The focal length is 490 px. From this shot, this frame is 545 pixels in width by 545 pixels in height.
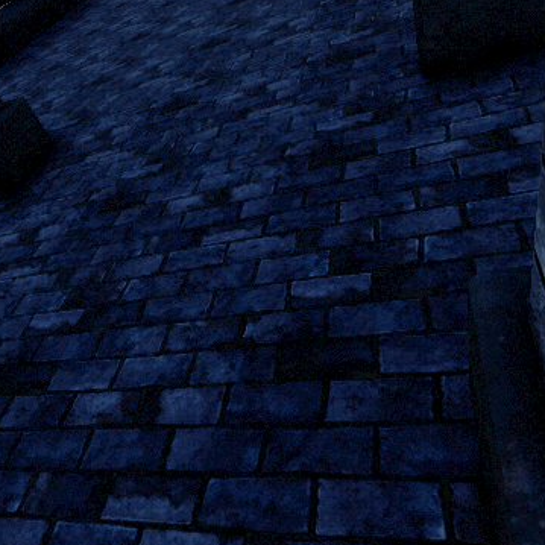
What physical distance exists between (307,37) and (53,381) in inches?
153

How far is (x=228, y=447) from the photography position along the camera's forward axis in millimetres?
1649

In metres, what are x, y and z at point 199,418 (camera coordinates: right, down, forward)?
(-0.28, 0.56, 1.78)

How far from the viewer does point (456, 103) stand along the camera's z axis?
2.98 metres

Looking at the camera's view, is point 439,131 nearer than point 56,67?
Yes

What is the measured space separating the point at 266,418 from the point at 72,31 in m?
10.1

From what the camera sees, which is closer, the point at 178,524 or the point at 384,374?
the point at 178,524

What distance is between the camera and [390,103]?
10.6 ft

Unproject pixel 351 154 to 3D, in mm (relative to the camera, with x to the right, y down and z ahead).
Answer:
(438, -658, 2915)

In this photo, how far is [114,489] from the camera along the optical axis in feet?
5.37

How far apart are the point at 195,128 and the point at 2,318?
2092 millimetres

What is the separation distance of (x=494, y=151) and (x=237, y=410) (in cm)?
179

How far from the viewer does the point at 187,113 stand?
4.26 metres

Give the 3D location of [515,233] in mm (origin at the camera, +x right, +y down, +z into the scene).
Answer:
(962, -143, 2056)

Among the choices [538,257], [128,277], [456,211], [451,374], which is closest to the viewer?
[538,257]

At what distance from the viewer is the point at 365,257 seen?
2.21m

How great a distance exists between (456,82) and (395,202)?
1194 mm

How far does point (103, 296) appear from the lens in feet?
8.45

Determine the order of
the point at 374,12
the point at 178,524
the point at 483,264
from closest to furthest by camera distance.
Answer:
the point at 178,524 → the point at 483,264 → the point at 374,12

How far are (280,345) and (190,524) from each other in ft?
2.49

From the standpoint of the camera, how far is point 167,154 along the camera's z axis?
3745mm

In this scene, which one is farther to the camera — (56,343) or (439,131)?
(439,131)

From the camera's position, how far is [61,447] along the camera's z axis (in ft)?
6.09
